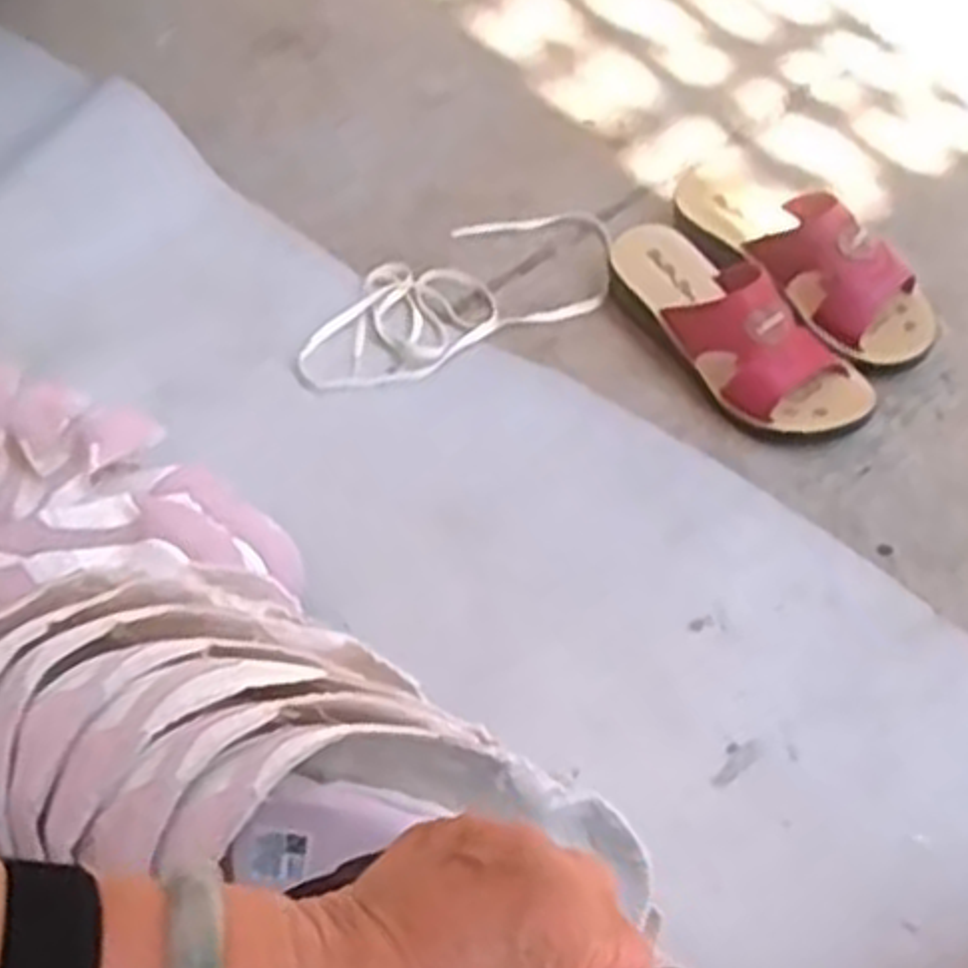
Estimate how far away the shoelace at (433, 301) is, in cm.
99.4
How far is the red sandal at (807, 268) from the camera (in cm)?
97.0
